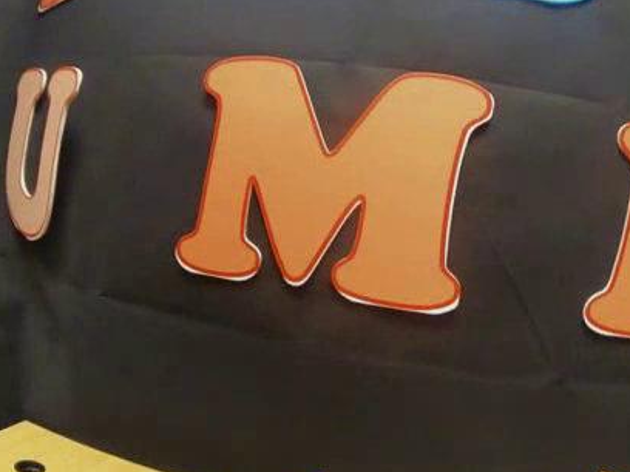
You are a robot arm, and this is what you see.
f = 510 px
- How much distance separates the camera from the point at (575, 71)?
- Somewhere near 530 millimeters.
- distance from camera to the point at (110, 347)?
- Somewhere near 711 millimeters.
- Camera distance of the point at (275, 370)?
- That's 644 millimeters.
